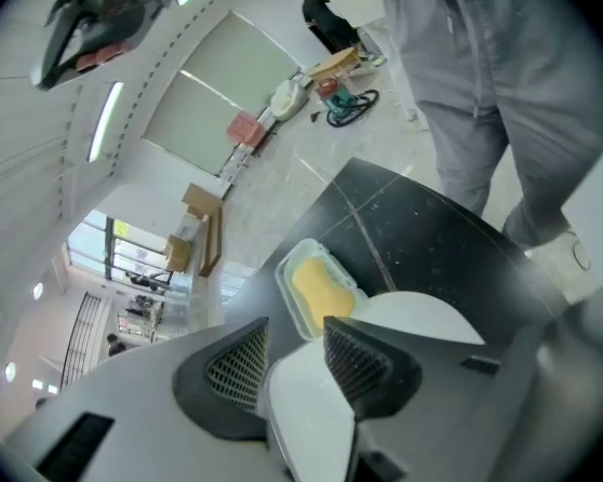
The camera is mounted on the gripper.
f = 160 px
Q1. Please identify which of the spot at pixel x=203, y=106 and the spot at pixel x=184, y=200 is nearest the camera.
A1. spot at pixel x=203, y=106

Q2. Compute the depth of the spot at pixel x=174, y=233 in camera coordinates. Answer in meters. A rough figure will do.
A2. 3.8

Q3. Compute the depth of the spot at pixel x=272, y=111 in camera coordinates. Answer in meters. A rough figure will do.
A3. 2.9

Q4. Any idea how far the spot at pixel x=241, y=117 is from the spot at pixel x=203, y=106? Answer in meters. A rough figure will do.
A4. 0.9

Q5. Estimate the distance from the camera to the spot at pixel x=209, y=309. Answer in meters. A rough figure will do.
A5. 2.3

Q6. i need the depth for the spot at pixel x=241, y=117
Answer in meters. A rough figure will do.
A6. 2.8

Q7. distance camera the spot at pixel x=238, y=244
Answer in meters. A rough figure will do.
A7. 2.4

